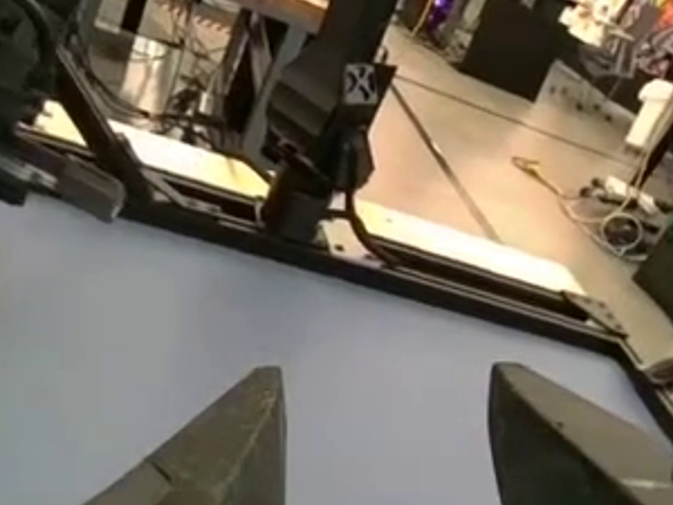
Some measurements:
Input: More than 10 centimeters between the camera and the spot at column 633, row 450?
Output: Nope
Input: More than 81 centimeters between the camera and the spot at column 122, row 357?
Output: Nope
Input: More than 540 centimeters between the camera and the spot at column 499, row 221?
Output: Nope
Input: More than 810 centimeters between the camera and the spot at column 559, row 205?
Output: Nope
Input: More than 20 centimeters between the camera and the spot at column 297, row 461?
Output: Yep
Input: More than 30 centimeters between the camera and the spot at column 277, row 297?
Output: Yep
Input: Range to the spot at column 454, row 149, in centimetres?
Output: 425.7
